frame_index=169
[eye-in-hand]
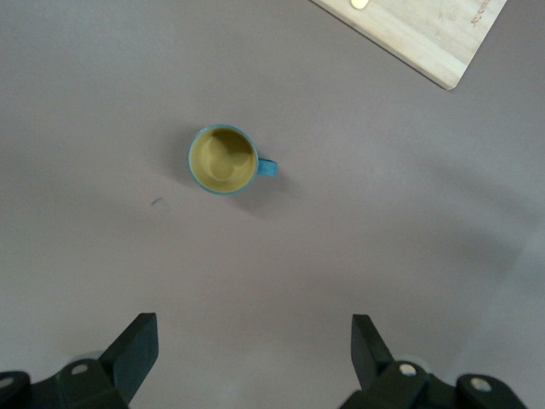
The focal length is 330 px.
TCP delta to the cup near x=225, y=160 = 0.059 meters to the left, 0.102 meters up and 0.300 meters forward
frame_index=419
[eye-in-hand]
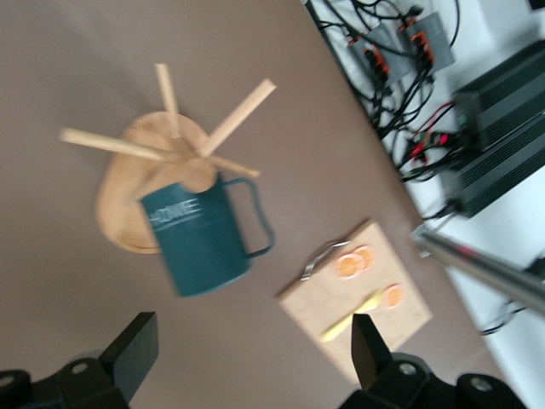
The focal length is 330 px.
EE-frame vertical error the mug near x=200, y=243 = 0.022 meters up
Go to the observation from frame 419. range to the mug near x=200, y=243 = 0.281 meters
